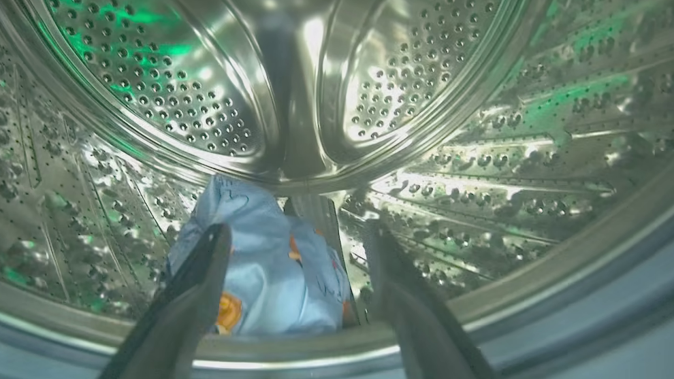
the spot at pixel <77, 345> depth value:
14 centimeters.
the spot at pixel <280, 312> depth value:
20 centimeters.
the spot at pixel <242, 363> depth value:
18 centimeters.
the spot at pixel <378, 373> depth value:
18 centimeters.
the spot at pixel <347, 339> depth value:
19 centimeters.
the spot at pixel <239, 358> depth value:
18 centimeters.
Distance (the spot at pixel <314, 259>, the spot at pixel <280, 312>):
5 centimeters.
